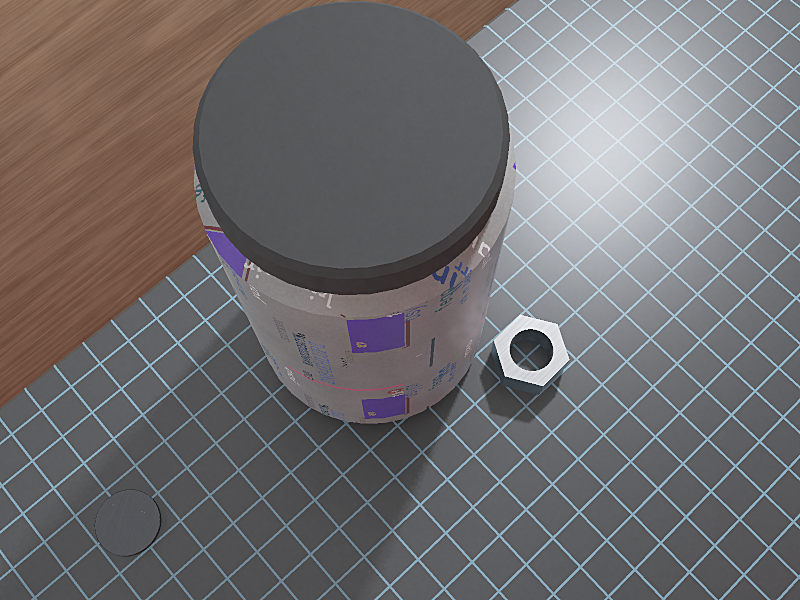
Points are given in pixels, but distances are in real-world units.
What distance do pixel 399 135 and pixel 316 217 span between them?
1.21 inches

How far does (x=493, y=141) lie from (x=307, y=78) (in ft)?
0.17

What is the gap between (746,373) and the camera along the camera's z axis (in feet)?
1.21

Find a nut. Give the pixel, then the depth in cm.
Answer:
[535,334], 36.7 cm

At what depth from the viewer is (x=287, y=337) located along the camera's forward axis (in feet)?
0.90

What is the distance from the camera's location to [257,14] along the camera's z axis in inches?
27.68

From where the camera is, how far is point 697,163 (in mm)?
401

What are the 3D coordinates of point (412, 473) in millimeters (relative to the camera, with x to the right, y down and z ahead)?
(5, 66, 356)

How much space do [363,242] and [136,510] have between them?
0.583 feet

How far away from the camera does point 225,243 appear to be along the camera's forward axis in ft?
0.81

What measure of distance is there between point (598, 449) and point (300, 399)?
116mm

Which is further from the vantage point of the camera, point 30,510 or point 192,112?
point 192,112

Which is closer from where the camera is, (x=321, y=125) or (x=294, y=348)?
(x=321, y=125)

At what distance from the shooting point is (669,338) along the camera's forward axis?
37.4 centimetres

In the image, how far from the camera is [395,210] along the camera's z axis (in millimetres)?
231

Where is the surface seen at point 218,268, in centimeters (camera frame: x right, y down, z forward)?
(-7.5, -1.3, 38.6)

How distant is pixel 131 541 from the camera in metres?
0.35

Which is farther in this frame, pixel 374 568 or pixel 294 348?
pixel 374 568
